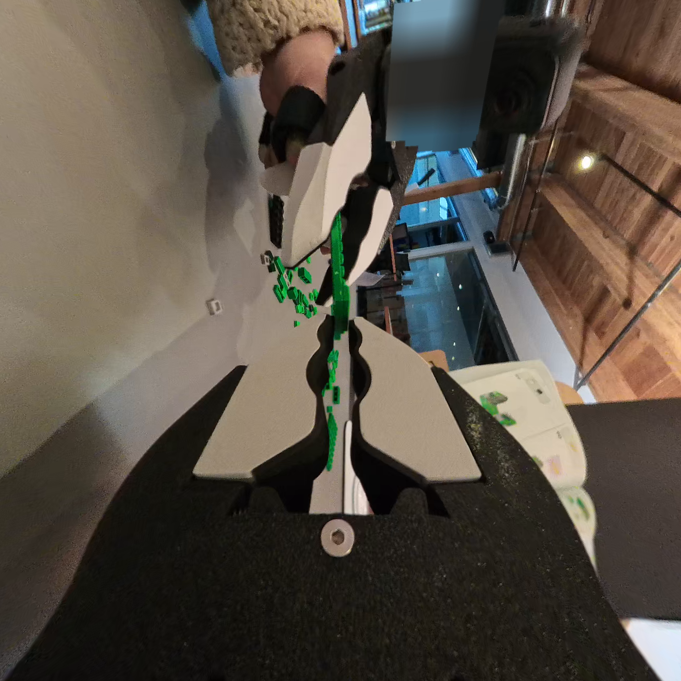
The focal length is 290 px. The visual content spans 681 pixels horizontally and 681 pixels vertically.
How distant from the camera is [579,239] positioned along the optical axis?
3.522m

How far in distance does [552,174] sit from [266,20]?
5.847 metres

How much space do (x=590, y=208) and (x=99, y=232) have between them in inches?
206.20

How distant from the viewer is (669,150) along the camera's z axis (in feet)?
7.561

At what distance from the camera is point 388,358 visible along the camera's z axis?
0.322 ft

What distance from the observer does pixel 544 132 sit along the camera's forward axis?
4.069m

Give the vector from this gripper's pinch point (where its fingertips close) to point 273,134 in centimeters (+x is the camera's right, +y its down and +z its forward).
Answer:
(-3.4, -9.6, 0.3)

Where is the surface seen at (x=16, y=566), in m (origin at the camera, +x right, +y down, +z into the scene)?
(-0.086, 0.060, 0.076)

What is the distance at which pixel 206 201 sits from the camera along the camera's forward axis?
175mm

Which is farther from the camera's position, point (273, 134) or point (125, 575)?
point (273, 134)

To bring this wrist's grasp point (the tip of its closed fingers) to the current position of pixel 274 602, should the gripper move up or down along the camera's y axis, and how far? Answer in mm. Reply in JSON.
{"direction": "down", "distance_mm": 48}

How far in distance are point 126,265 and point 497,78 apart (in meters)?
0.202

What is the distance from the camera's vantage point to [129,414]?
0.112 m

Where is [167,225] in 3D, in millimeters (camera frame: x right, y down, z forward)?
(-86, -57, 141)

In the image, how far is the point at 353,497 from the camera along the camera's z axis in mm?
432

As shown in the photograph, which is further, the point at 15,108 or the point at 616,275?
the point at 616,275

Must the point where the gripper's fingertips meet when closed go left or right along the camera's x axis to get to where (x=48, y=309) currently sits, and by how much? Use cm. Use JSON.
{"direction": "left", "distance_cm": 9.2}

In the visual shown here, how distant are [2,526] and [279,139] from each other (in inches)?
7.03

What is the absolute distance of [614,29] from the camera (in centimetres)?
304.6

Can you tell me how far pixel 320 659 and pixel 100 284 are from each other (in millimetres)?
127

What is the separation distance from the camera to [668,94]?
2630mm

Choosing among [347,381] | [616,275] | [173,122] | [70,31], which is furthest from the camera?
[616,275]

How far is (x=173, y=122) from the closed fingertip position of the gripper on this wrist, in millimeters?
140

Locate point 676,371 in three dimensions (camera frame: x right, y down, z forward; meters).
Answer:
(2.902, 0.268, 2.470)

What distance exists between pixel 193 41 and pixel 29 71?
13.4 centimetres

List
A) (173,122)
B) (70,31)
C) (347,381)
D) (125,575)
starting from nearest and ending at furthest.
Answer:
(125,575) < (70,31) < (173,122) < (347,381)

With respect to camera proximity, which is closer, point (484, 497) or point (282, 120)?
point (484, 497)
